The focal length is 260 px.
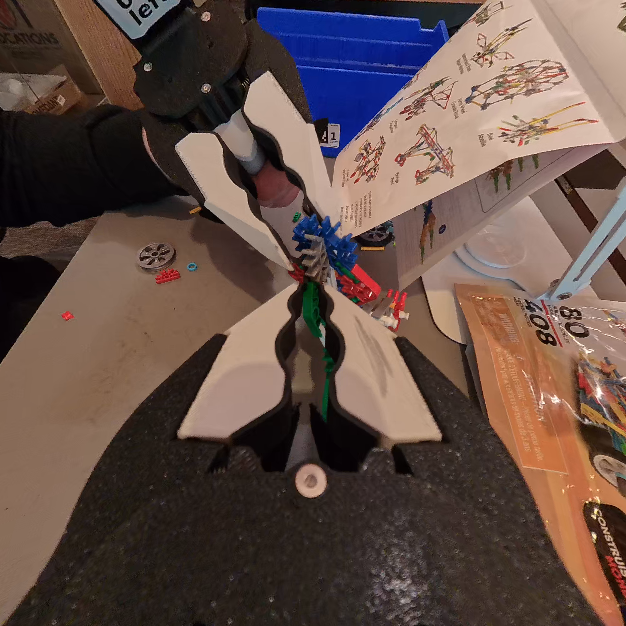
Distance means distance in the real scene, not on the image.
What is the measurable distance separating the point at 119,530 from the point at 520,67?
248 millimetres

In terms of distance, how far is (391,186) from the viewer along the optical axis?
0.17m

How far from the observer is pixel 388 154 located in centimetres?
18.4

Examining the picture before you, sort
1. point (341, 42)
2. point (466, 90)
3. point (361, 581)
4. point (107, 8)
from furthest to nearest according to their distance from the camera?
point (341, 42)
point (466, 90)
point (107, 8)
point (361, 581)

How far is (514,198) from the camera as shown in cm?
14.3

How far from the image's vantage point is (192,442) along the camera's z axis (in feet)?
0.20

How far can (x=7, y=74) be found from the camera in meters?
1.72

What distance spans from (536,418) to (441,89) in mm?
233

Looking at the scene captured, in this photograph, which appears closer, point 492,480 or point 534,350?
point 492,480

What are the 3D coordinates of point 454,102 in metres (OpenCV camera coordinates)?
(0.086, -0.128, 0.160)

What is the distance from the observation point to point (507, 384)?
198mm

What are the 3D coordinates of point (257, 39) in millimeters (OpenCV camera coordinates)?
(-31, -154, 148)

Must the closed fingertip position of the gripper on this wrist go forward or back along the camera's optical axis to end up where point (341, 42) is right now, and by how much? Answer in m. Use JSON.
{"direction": "forward", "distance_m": 0.263}

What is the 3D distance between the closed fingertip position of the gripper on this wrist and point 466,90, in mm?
151

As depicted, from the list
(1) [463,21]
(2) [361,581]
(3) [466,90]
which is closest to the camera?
(2) [361,581]

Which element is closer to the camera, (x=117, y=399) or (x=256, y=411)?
(x=256, y=411)

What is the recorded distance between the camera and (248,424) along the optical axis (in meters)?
0.07

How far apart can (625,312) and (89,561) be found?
39.4 cm

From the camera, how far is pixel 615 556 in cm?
15.0

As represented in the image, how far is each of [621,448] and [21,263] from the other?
0.69 m

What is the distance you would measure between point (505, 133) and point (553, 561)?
164 millimetres

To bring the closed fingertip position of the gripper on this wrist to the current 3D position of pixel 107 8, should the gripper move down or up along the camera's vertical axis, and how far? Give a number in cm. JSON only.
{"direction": "up", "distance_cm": 13.8}

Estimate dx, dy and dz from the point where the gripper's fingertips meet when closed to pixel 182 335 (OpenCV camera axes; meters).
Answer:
(-0.119, 0.035, 0.086)

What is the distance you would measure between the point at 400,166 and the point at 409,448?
0.17 metres

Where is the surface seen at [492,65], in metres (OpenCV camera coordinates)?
(0.106, -0.147, 0.155)

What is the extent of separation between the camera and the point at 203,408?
0.228ft

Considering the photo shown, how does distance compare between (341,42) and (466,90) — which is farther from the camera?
(341,42)
